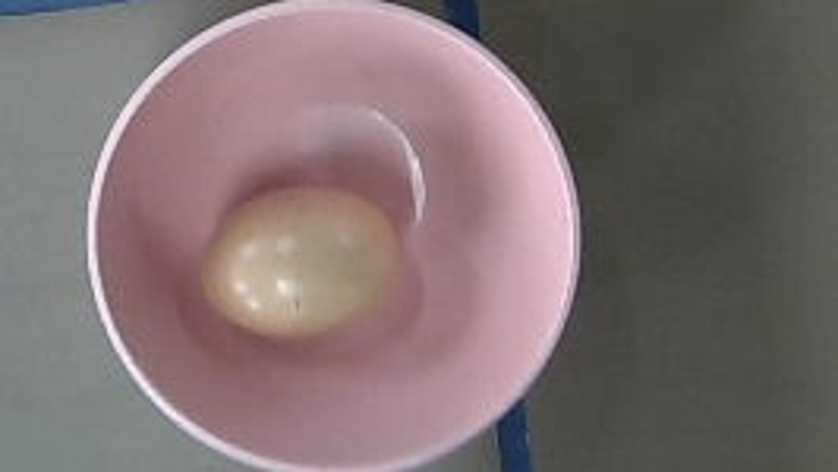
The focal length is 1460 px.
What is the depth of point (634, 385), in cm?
46.0
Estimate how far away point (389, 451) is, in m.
0.410
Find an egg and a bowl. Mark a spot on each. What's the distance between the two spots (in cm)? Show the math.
Egg: at (307, 256), depth ~ 41.8 cm
Bowl: at (354, 95), depth ~ 43.7 cm
Difference across the image ~ 4.8 cm
Depth difference = 43.7 - 41.8 = 1.9 cm
Total distance = sqrt(difference across the image**2 + depth difference**2) = sqrt(4.8**2 + 1.9**2) = 5.2 cm
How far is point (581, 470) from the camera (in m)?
0.465
